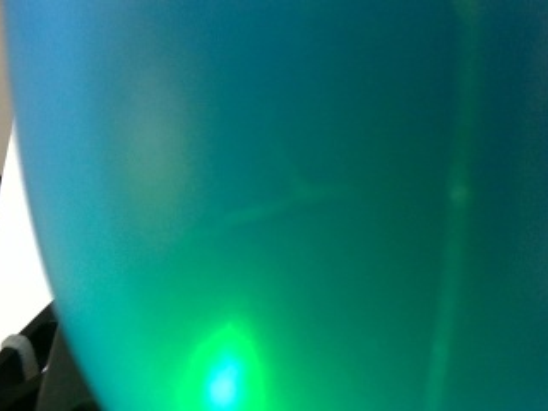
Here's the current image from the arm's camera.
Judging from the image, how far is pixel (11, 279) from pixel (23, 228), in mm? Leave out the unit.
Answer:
35
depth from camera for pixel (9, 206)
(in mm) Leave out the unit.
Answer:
239
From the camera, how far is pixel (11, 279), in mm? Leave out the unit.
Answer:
219
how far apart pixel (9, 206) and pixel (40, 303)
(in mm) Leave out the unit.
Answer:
75
